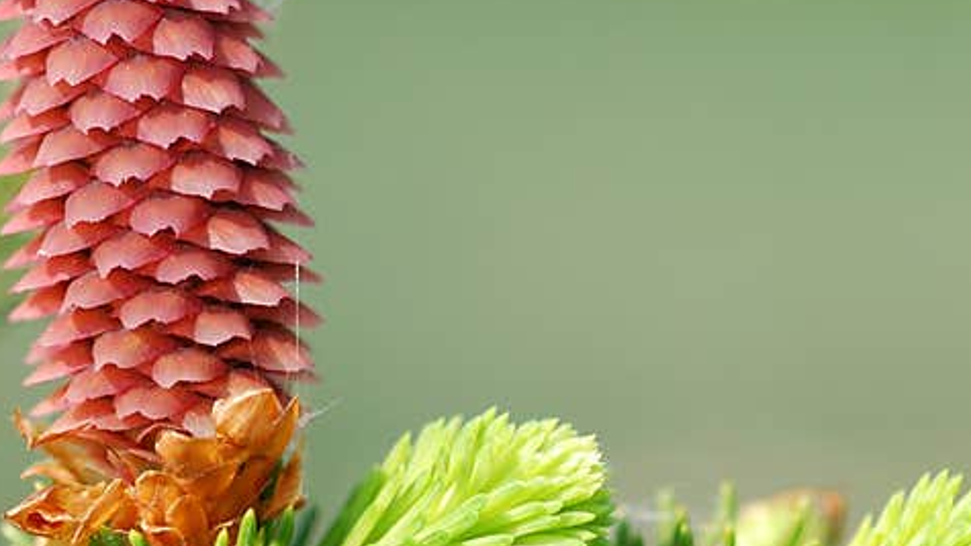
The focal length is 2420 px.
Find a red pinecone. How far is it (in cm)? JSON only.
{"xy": [142, 146], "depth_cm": 16.6}
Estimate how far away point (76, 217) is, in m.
0.165
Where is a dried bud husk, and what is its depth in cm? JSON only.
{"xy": [164, 489], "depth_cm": 16.7}
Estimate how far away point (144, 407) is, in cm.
16.8
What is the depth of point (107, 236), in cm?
16.7
